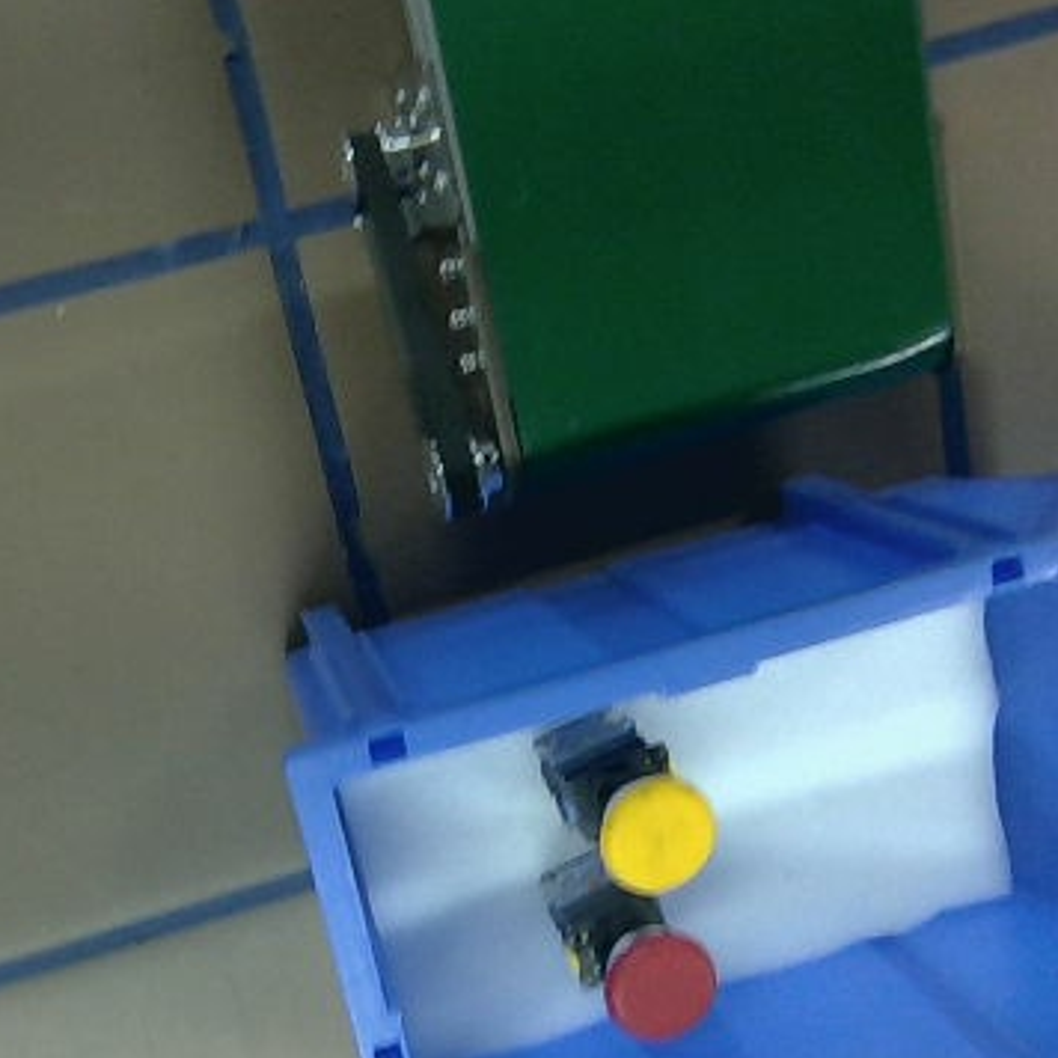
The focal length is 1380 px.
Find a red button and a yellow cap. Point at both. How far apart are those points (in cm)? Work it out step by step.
Red button: at (664, 979), depth ~ 49.2 cm
Yellow cap: at (658, 827), depth ~ 47.4 cm
Difference across the image ~ 5.7 cm
Depth difference = 49.2 - 47.4 = 1.8 cm
Distance = sqrt(difference across the image**2 + depth difference**2) = sqrt(5.7**2 + 1.8**2) = 6.0 cm
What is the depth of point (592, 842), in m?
0.532
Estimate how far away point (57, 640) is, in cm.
50.4
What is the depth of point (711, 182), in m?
0.427
